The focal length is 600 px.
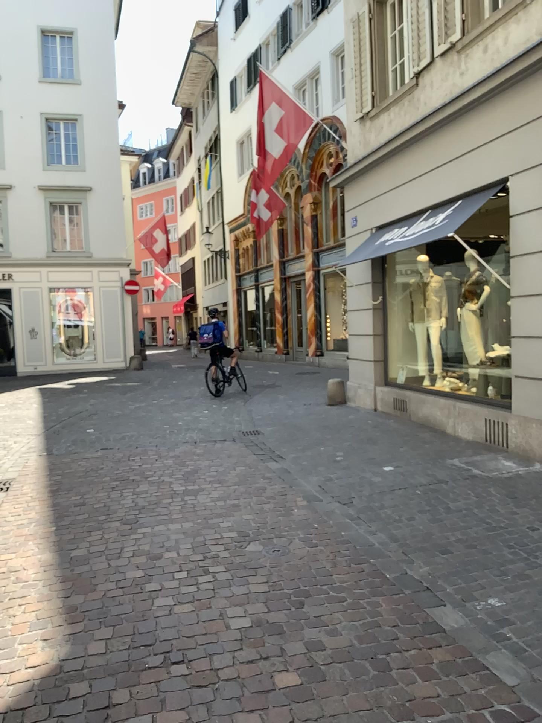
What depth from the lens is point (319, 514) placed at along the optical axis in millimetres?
4762

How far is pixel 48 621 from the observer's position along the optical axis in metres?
3.16

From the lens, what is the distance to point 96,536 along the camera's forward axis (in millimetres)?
4375

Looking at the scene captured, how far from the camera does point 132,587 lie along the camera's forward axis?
350 centimetres

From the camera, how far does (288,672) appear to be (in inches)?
104

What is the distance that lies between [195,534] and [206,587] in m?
0.91

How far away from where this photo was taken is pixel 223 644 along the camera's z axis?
287 centimetres

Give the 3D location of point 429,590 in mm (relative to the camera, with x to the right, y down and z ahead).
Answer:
(890, 1309, 3426)

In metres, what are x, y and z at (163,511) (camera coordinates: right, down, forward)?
(-0.88, 1.23, 4.91)

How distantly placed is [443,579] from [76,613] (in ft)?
6.83

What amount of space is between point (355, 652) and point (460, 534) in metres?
1.71

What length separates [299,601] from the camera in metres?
3.30

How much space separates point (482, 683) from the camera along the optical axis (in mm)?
2568

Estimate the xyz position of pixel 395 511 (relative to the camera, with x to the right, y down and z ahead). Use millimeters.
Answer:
(965, 1190, 4738)

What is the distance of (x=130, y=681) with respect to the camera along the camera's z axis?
8.57ft
